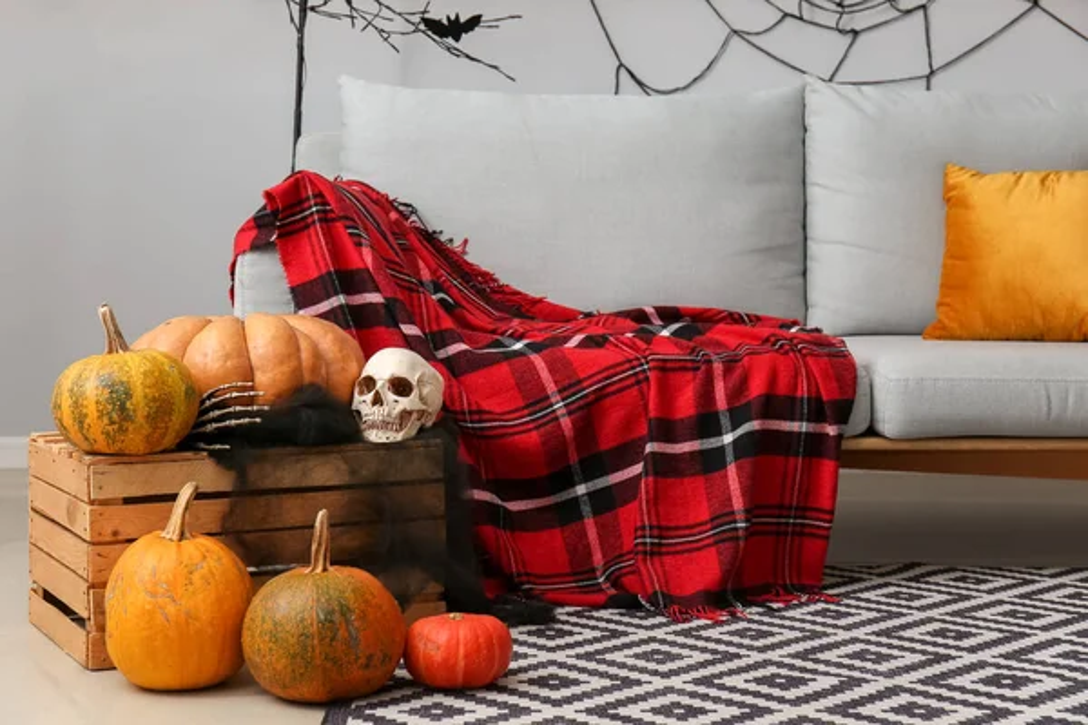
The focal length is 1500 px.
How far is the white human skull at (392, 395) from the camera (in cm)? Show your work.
Endpoints: (396, 347), (396, 442)
Actual size ≈ 14.0 cm
Size in pixels = 442 - 347 = 95 px
Depth = focal length * actual size / size in pixels = 1500 * 14.0 / 95 = 221.1 cm
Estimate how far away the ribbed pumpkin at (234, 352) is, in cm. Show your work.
Endpoints: (133, 348), (361, 348)
Actual size ≈ 33.2 cm
Size in pixels = 361 - 133 = 228 px
Depth = focal length * actual size / size in pixels = 1500 * 33.2 / 228 = 218.4 cm
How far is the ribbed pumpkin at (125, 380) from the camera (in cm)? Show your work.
Endpoints: (72, 362), (176, 446)
Actual size ≈ 17.9 cm
Size in pixels = sqrt((176 - 72)^2 + (446 - 362)^2) = 134 px
Depth = focal length * actual size / size in pixels = 1500 * 17.9 / 134 = 200.4 cm
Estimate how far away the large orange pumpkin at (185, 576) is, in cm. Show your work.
Endpoints: (184, 485), (183, 691)
Actual size ≈ 26.0 cm
Size in pixels = sqrt((184 - 183)^2 + (691 - 485)^2) = 206 px
Depth = focal length * actual size / size in pixels = 1500 * 26.0 / 206 = 189.3 cm
